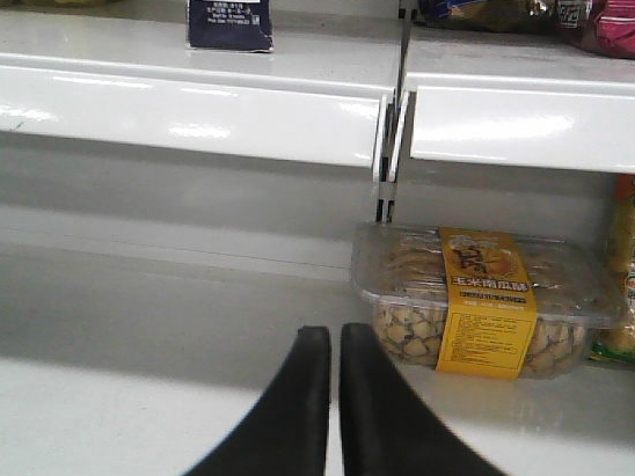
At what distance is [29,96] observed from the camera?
25.5 cm

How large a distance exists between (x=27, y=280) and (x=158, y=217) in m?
0.157

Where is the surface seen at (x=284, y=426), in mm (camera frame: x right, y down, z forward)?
(-5, 26, 80)

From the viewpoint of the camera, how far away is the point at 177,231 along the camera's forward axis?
0.679m

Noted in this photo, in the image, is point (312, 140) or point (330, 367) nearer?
point (330, 367)

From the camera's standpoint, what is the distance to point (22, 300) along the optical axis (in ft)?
2.034

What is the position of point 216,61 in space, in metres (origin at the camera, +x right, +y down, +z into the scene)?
(-0.048, -0.083, 0.271)

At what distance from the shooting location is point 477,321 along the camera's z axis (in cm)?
48.3

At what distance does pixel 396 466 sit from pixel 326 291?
1.933ft

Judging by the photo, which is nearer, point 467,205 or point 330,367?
point 330,367

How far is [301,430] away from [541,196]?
571mm

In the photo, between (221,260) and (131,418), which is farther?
(221,260)

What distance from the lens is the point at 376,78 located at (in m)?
0.257

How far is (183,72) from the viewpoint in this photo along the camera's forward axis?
24.9 cm

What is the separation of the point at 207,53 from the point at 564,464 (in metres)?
0.395

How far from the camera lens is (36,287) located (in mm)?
641

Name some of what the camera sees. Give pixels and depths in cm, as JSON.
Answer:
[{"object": "yellow label", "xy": [483, 301], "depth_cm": 48.0}]

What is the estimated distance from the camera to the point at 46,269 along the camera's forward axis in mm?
675
